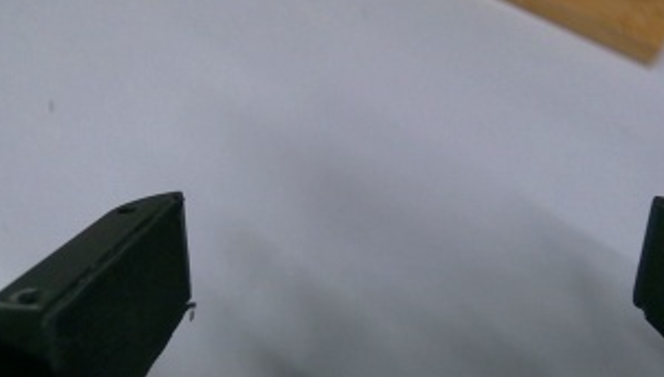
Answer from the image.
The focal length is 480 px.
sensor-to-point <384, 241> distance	13.9 centimeters
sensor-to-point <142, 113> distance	16.8 centimeters
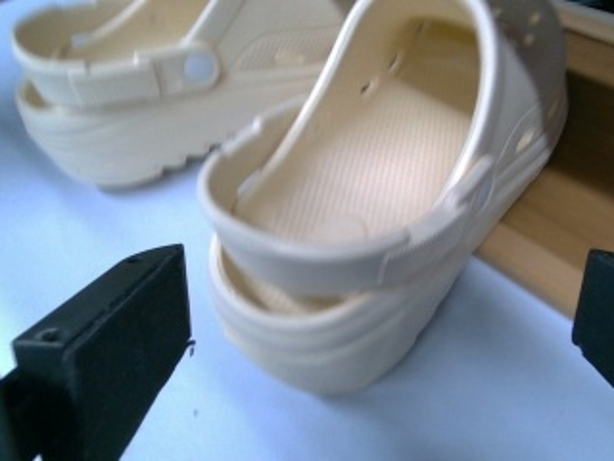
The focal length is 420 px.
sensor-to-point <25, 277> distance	24.6 centimeters
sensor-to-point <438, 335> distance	18.8 centimeters
